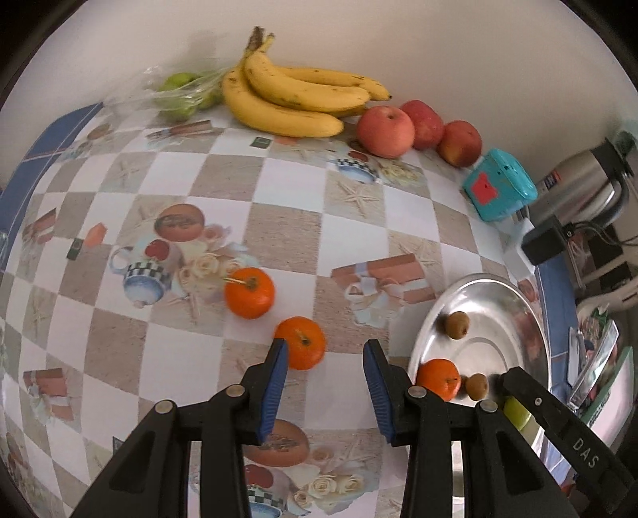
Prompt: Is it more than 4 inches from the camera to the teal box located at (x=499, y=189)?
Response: yes

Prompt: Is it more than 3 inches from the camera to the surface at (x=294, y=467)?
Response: yes

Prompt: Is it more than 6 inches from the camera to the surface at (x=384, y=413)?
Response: no

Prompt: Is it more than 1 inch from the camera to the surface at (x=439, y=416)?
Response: yes

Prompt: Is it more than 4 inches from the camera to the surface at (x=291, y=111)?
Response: yes

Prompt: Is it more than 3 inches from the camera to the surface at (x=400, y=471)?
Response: yes

